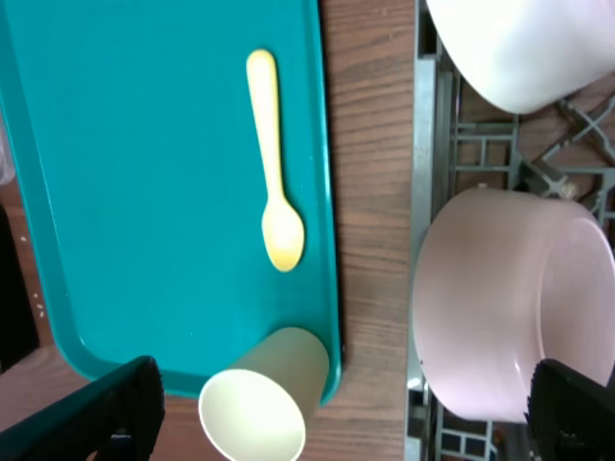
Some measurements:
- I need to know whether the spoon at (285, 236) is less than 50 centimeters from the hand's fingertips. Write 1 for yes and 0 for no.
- 1
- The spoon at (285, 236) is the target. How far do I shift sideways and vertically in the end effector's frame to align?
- 4.6 centimeters to the left, then 6.4 centimeters down
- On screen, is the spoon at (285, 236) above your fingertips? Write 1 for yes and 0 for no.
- 1
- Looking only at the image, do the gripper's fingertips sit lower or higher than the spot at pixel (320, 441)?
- higher
